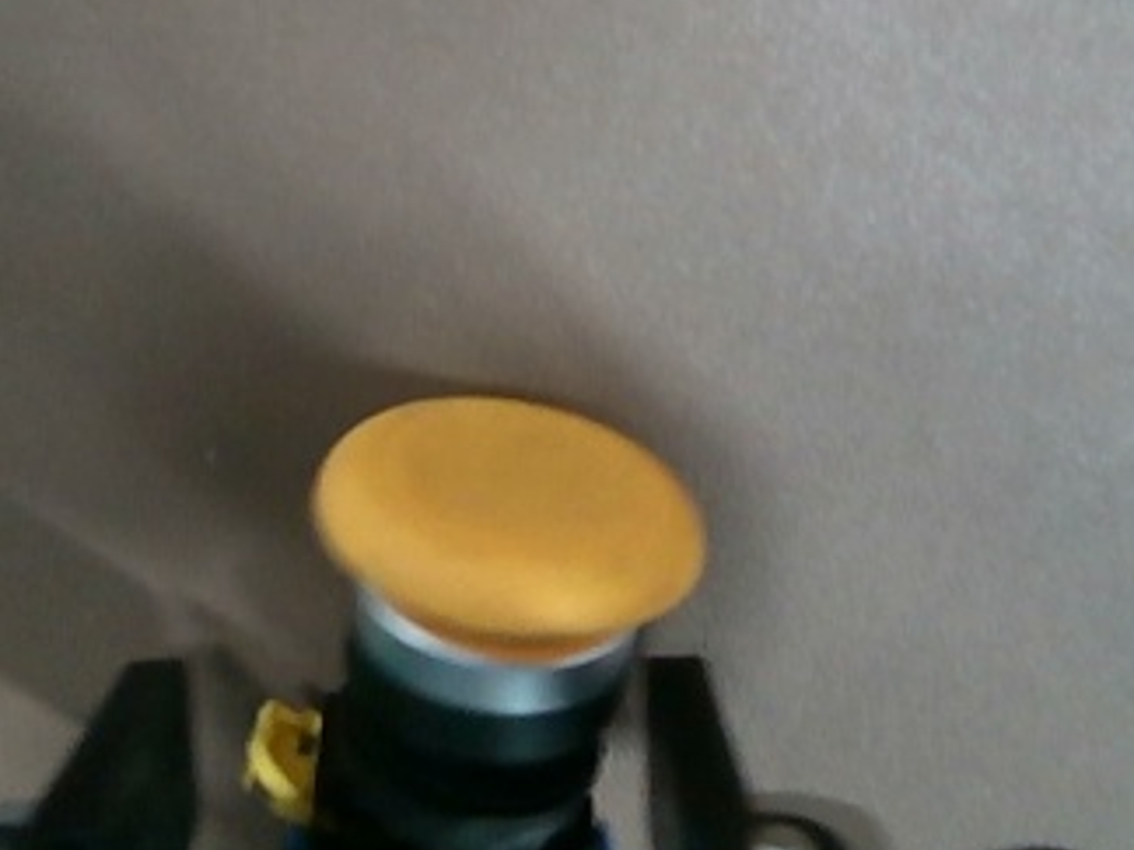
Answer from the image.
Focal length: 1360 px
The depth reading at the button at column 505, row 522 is 13.1 cm.
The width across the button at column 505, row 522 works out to 3.8 cm.
